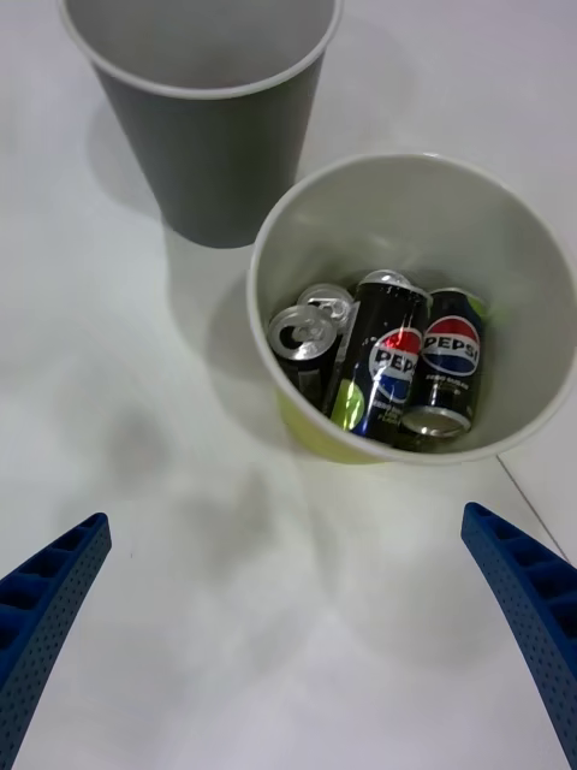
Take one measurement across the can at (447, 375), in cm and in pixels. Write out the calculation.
True size ≈ 11.4 cm
Edges: (433, 436), (467, 292)
Apparent size = √((467 - 433)² + (436 - 292)²) = 148 px
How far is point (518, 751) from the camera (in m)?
0.417
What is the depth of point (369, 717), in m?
0.418
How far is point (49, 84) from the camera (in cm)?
60.0
